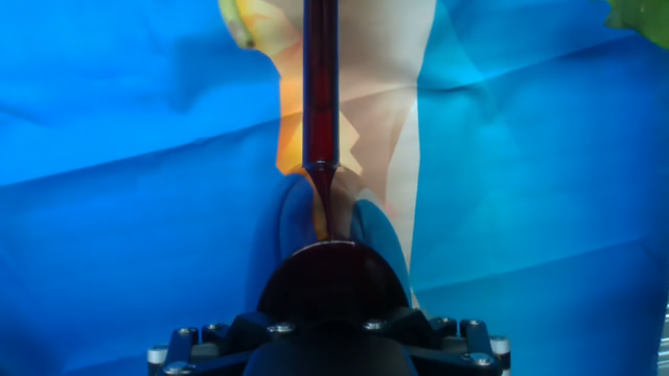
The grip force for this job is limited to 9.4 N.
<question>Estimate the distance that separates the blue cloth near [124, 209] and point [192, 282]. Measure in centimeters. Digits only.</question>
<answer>10.1</answer>
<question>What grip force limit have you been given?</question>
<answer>9.4 N</answer>
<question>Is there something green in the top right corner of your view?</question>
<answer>Yes, something green shows in the top right corner.</answer>
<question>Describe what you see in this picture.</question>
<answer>A dark red, glassy upright shape narrows down toward a dark rounded shape at the gripper, in front of a creased, mostly blue backdrop with orange and beige areas.</answer>
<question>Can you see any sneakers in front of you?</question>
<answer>No, there are no sneakers in view.</answer>
